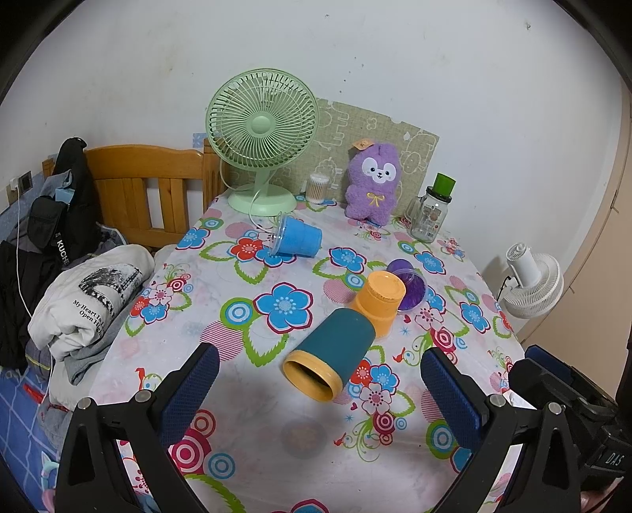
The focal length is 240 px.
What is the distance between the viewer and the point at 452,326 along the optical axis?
376 mm

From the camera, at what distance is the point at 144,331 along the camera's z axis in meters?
0.251

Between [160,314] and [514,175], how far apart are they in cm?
103.6

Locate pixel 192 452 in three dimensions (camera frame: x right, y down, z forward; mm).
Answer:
(-122, 173, 166)

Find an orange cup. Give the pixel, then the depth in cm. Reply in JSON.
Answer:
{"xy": [378, 302], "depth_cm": 28.9}

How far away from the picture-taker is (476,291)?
48.4 cm

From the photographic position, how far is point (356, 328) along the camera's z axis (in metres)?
0.271

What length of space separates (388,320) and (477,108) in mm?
686

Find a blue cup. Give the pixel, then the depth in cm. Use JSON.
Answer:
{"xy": [296, 237], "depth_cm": 40.2}

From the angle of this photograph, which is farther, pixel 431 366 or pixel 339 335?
pixel 339 335

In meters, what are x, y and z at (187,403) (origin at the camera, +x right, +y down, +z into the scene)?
(-0.050, 0.049, 0.074)

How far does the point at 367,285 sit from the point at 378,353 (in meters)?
0.095

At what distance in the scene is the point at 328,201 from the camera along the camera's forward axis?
67.5 centimetres

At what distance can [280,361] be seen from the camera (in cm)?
27.5

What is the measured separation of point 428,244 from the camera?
606mm

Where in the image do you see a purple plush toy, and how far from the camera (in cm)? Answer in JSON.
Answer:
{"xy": [373, 184], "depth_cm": 56.0}

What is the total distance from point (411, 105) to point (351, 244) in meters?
0.428

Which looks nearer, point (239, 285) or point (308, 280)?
point (239, 285)

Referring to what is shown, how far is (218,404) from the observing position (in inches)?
8.43

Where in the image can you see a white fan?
(533, 284)

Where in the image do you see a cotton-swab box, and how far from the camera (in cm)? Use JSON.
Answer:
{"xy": [318, 188], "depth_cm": 62.1}

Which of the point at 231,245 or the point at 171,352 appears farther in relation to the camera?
the point at 231,245

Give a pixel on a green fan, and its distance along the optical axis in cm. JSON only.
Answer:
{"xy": [263, 134], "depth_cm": 38.1}
